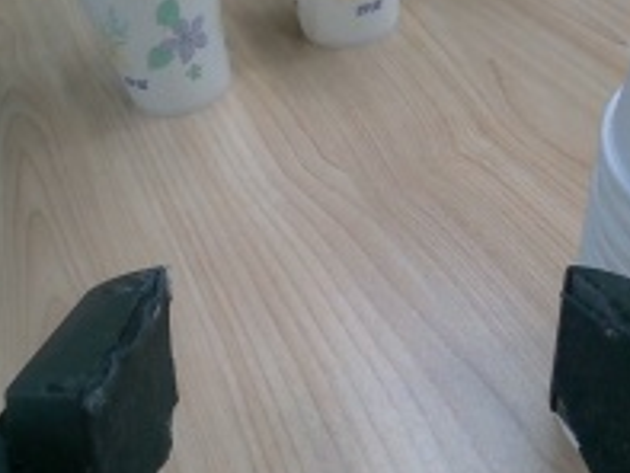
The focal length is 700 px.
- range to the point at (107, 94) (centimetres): 37.5
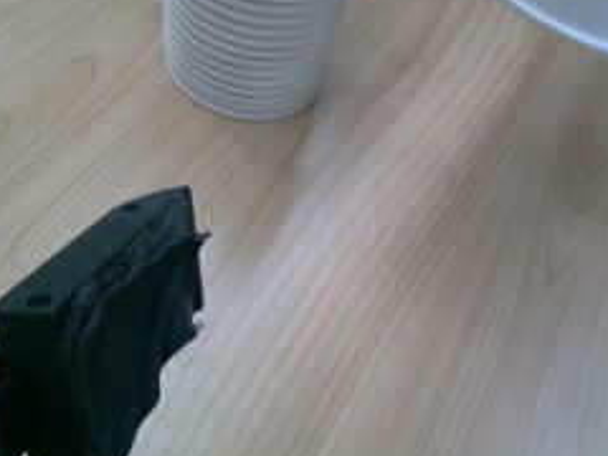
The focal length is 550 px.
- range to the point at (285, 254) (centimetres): 21.9
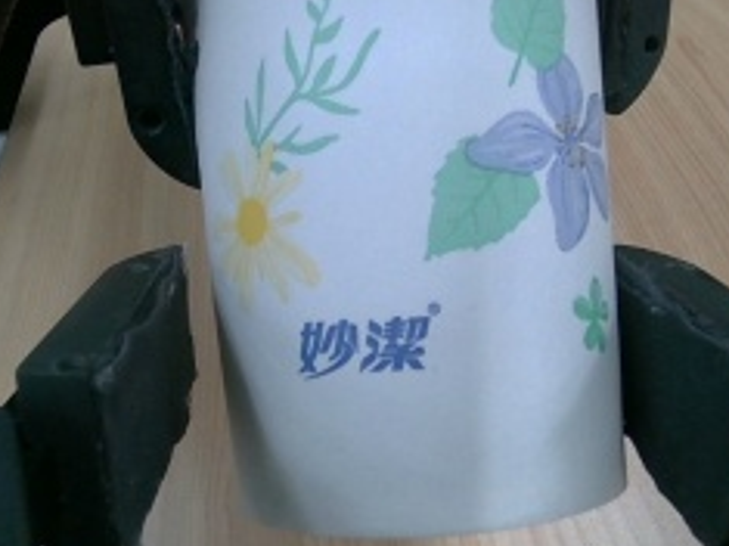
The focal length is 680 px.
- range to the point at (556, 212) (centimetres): 8.0
